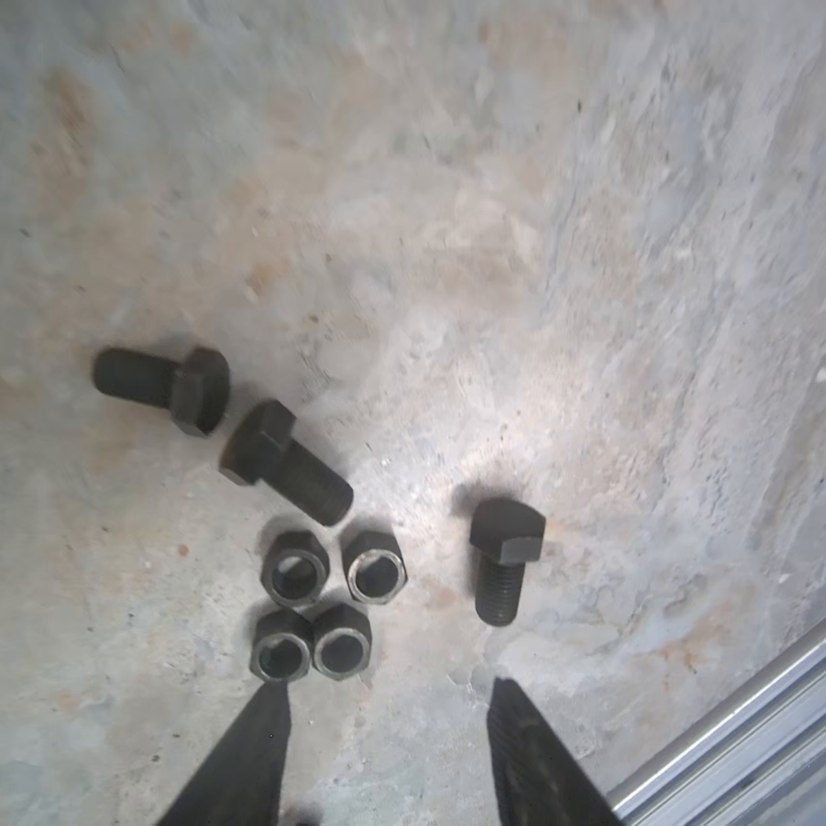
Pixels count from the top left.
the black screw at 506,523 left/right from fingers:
Right: 1.6 in.
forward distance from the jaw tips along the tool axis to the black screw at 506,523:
2.6 in.
